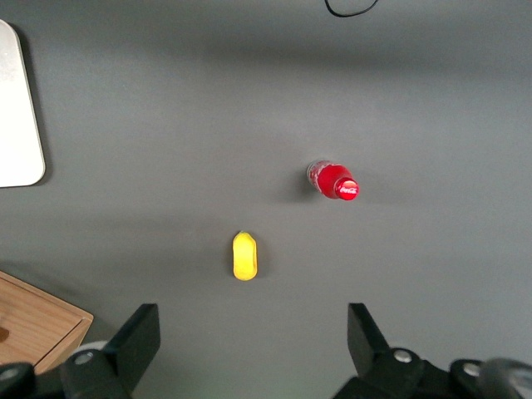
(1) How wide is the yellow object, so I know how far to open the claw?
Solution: 41 mm
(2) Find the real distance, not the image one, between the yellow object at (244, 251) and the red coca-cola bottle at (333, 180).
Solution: 210 mm
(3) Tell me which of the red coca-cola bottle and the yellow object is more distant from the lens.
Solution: The yellow object
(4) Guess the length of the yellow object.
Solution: 86 mm
